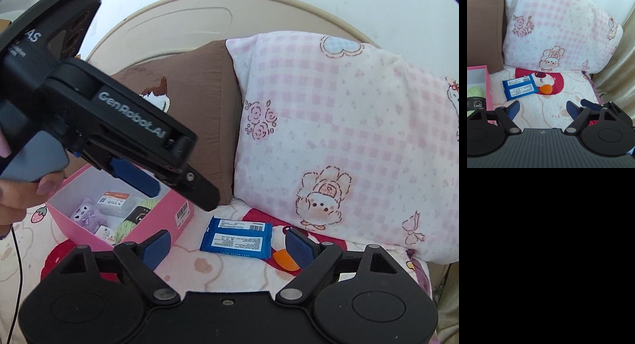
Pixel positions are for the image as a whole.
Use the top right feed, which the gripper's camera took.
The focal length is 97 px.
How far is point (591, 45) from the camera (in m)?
0.394
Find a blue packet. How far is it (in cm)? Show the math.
Pixel: (520, 88)
Edge pixels: (504, 91), (534, 82)
Size in the image = √((534 - 504)² + (91 - 82)²) = 31 px
Actual size ≈ 12.5 cm
Distance = focal length · actual size / size in the image = 97 · 12.5 / 31 = 39.1 cm
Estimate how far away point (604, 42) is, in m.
0.388
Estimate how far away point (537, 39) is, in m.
0.319
